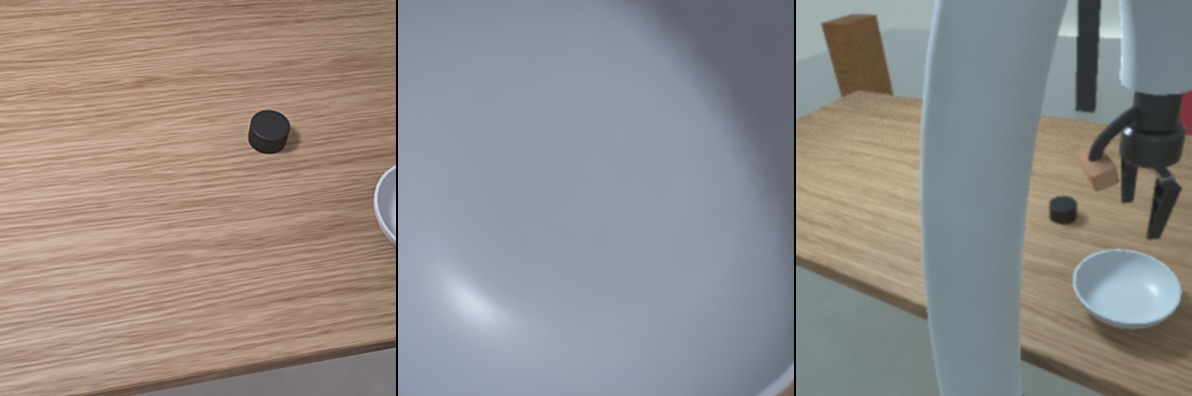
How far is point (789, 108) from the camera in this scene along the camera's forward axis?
17.8cm

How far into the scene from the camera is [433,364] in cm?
18.6

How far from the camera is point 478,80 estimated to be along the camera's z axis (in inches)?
7.44

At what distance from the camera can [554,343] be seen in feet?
0.653
